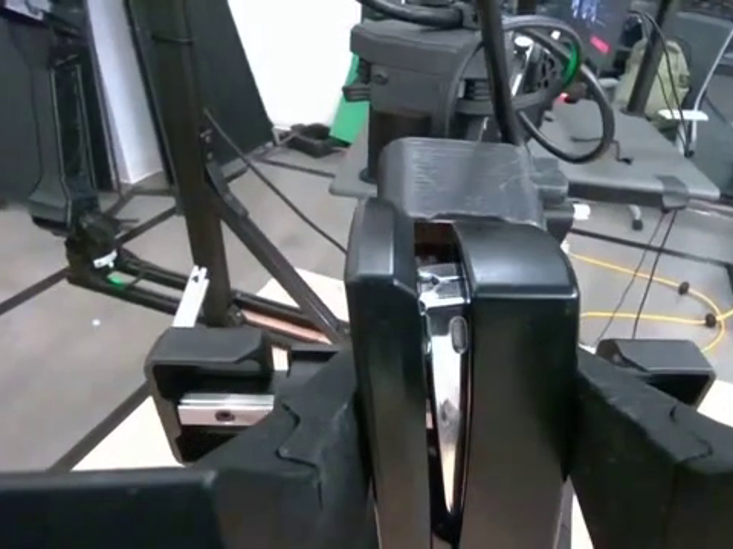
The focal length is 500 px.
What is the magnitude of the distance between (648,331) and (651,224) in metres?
1.193

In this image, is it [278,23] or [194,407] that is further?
[278,23]

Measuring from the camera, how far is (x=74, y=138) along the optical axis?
74.8 centimetres

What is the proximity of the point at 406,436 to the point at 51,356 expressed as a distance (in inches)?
90.42

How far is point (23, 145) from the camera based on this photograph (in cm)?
280.3

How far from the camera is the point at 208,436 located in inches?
6.51

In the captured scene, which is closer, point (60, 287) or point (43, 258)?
point (60, 287)

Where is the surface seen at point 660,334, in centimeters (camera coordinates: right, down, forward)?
(134.7, 27.8, 211.1)

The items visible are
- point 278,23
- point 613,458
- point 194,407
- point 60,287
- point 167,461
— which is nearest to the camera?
point 613,458

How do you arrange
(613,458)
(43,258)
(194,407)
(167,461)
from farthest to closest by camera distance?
1. (43,258)
2. (167,461)
3. (194,407)
4. (613,458)

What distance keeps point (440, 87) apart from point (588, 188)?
2.945 feet

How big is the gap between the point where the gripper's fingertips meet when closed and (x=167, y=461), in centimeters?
56.7

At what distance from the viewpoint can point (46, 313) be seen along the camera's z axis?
2222 millimetres

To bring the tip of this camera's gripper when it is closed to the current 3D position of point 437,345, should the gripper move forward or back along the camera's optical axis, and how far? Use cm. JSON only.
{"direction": "back", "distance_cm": 2.7}

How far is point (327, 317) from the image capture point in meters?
0.679

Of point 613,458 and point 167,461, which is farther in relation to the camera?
point 167,461

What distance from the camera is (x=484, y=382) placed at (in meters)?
0.078

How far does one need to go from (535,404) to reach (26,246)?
309.3 centimetres

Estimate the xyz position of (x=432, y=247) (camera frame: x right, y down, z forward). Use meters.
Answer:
(0.013, -0.005, 0.093)

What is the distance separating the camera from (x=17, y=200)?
2994mm

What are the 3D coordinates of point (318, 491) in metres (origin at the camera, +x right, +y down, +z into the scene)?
(-0.006, 0.027, 0.063)

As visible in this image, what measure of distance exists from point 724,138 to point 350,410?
4.038 metres

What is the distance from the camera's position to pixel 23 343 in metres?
2.074

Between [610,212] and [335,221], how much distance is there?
5.963ft

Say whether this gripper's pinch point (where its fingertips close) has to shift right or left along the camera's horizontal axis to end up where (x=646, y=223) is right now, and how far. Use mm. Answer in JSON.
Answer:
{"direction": "right", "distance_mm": 1812}

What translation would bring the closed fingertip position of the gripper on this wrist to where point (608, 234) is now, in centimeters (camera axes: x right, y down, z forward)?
(147.8, -26.9, 279.2)

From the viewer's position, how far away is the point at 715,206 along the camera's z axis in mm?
3181
